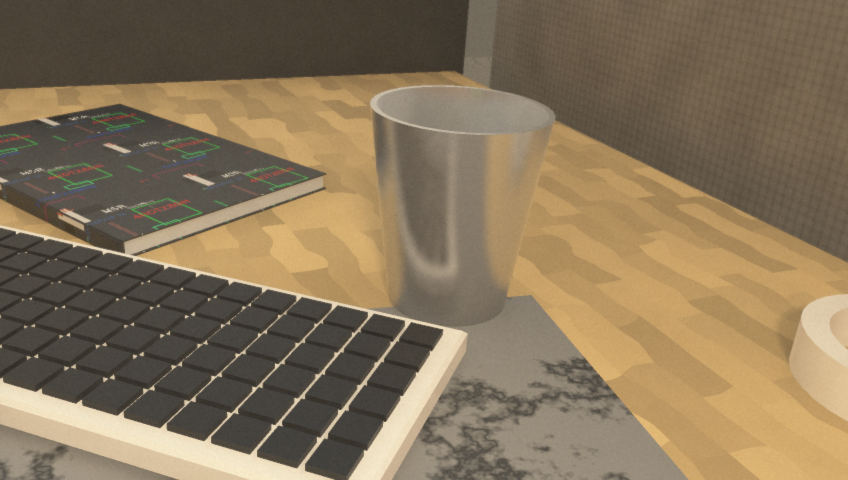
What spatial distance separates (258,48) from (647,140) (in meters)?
0.411

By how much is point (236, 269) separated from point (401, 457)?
189 millimetres

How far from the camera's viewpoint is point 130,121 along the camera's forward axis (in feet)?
2.180

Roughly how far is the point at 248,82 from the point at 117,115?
0.667ft

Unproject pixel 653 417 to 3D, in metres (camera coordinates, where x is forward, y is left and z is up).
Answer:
(0.357, -0.100, -0.078)

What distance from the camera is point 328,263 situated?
476mm

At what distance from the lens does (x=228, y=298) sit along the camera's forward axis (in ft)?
1.298

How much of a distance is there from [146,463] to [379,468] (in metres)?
0.087

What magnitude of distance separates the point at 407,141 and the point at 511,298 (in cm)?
12.3

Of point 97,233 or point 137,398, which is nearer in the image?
point 137,398

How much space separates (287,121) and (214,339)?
1.333ft

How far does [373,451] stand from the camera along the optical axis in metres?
0.302

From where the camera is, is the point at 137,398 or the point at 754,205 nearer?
the point at 137,398

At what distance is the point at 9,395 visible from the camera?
319 mm

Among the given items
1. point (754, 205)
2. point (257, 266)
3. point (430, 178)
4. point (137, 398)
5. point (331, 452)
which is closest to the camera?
point (331, 452)

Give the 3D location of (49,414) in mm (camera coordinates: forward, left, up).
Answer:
(311, 142, -66)

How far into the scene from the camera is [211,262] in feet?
1.533

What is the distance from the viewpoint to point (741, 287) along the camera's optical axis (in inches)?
19.00

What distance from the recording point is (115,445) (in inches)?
11.94

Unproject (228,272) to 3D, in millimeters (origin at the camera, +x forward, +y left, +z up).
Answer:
(457, 109, -18)

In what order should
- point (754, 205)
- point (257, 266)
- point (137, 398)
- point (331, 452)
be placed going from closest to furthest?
point (331, 452), point (137, 398), point (257, 266), point (754, 205)

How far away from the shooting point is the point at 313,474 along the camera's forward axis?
288 mm

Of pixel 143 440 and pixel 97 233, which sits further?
pixel 97 233
